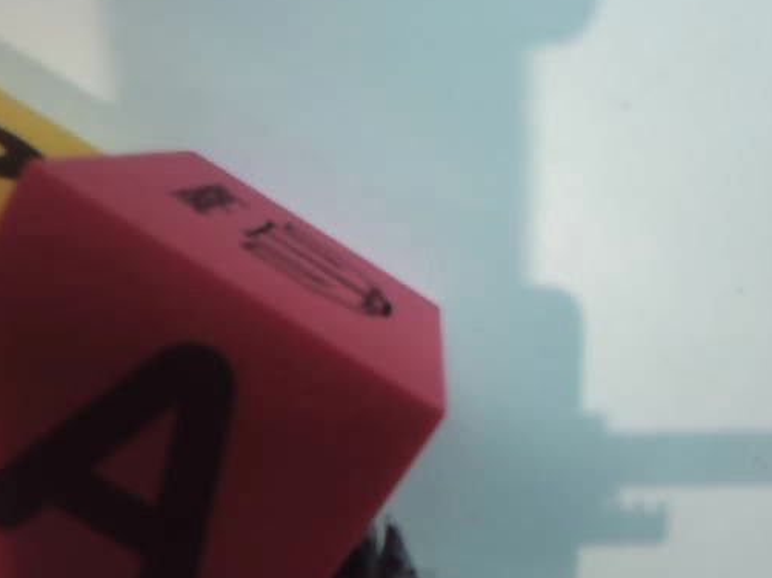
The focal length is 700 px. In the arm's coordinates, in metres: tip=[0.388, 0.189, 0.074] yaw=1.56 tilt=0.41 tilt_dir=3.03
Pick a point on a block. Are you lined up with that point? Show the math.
Block: at (194, 391)
Going straight down, the gripper lands at: (391, 439)
Gap right in the picture ≈ -0.017 m
Gap up in the picture ≈ 0.028 m
Picture right, in the arm's axes = (cos(yaw), sin(yaw)) = (cos(1.56), sin(1.56)) = (0.011, 1.000)
Picture up, in the arm's axes = (-sin(yaw), cos(yaw)) = (-1.000, 0.011)
Move = gap right × picture right + gap up × picture up = -0.017 × (0.011, 1.000) + 0.028 × (-1.000, 0.011) = (-0.028, -0.017) m
Target = tip + move = (0.388, 0.189) + (-0.028, -0.017) = (0.360, 0.172) m
Distance to move = √((-0.028)² + (-0.017)²) = 0.033 m
Lined up (within 0.02 m)? 0.033 ≥ 0.02, so no
